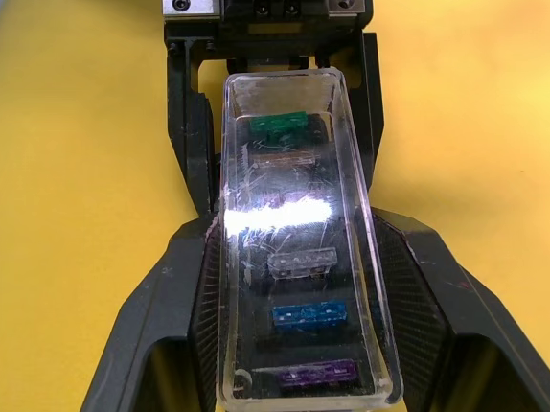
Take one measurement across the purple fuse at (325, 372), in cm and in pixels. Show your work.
Actual span ≈ 1.7 cm
Edges: (278, 379), (356, 368)
Span in pixels = √((356 - 278)² + (379 - 368)²) = 79 px
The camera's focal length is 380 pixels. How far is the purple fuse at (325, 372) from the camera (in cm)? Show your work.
Depth = focal length · actual span / span in pixels = 380 · 1.7 / 79 = 8.2 cm
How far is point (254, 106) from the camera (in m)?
0.116
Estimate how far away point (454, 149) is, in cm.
16.7
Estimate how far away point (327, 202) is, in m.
0.100
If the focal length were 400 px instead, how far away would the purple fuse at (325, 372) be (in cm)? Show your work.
Depth = focal length · actual span / span in pixels = 400 · 1.7 / 79 = 8.6 cm
